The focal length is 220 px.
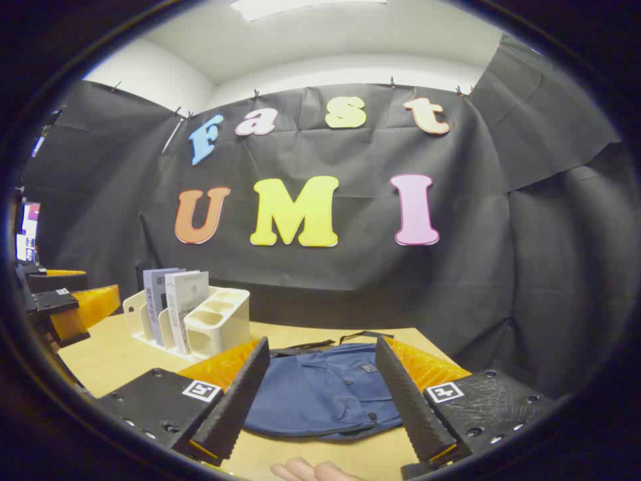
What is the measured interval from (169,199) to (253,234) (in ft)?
2.00

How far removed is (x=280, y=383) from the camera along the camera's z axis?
33.6cm

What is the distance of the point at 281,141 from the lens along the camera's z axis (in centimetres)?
90.1

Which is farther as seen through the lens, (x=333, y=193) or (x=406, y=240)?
(x=333, y=193)

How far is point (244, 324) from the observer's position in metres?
0.55

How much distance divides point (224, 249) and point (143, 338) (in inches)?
21.22

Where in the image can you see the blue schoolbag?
[318, 393]

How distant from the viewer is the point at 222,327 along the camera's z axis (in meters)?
0.41

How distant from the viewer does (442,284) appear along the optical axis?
0.70 m

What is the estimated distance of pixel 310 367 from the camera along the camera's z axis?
1.327 ft

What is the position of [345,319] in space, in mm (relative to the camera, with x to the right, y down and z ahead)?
(95, 332, 768)

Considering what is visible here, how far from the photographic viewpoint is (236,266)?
2.769ft

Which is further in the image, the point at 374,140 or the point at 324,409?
the point at 374,140

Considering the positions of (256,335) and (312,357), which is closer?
(312,357)

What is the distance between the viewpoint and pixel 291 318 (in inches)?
31.24

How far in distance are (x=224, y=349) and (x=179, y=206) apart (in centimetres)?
89.4

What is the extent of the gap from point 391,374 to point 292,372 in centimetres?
37.7

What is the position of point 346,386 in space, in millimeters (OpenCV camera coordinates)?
(52, 311, 327)
